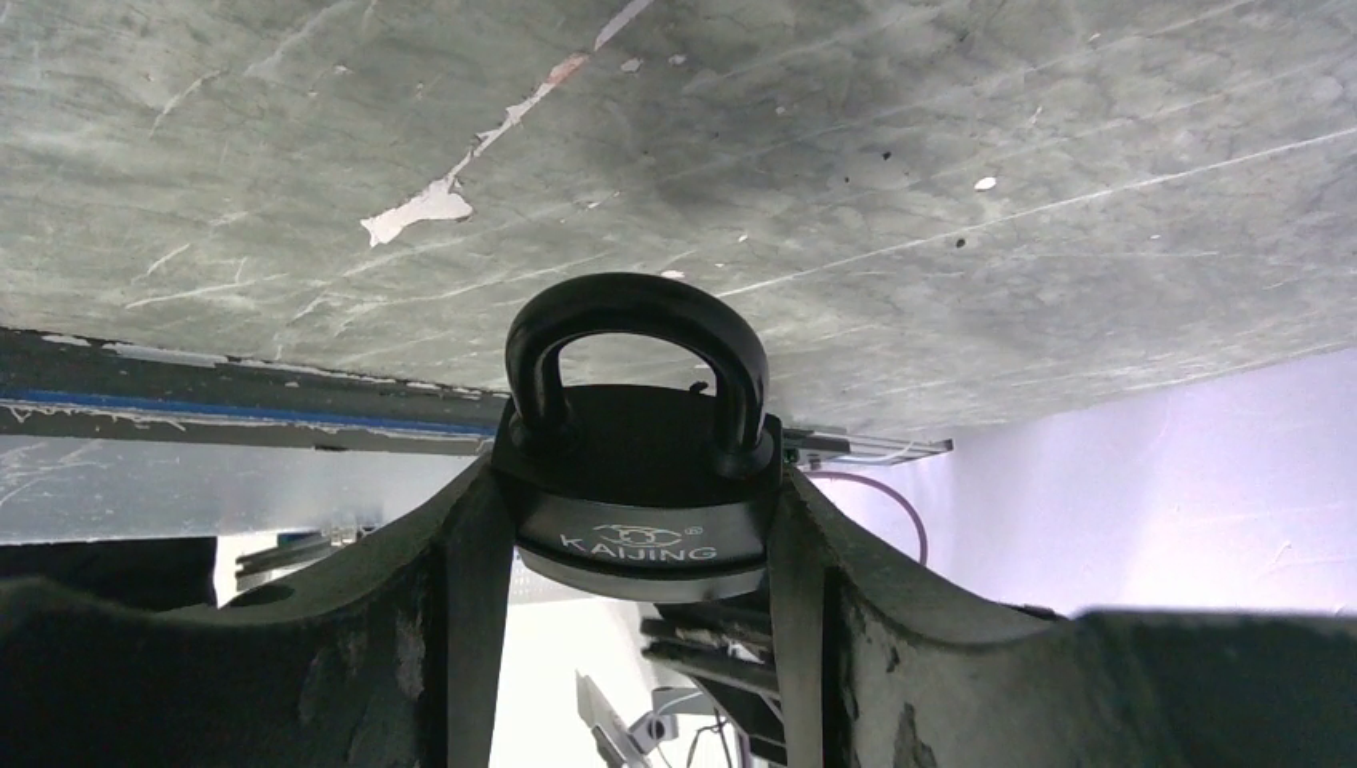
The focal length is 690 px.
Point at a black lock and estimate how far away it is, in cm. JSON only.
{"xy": [637, 468], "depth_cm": 13.2}
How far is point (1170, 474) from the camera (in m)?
0.594
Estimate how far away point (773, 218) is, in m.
0.196
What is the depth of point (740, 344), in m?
0.106
